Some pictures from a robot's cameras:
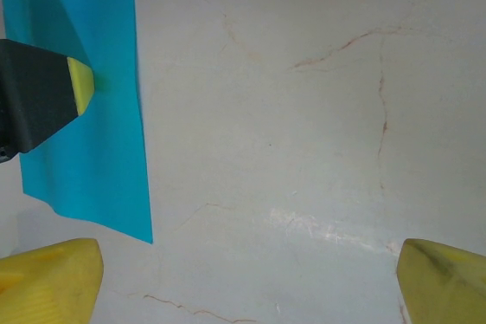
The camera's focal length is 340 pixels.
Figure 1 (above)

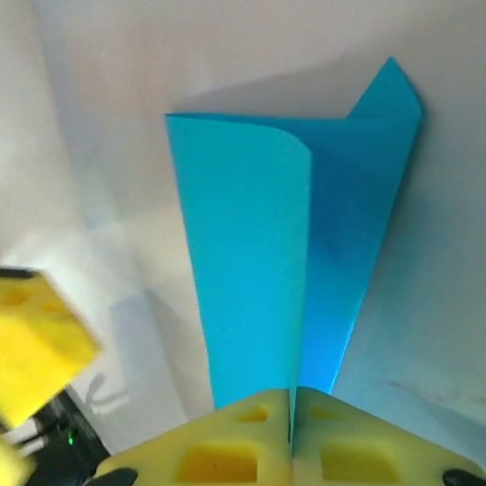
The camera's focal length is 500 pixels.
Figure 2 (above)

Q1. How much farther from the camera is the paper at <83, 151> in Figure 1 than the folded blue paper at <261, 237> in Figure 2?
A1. 0.145 m

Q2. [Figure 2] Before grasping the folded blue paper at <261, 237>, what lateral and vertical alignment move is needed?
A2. left: 0.007 m and up: 0.022 m

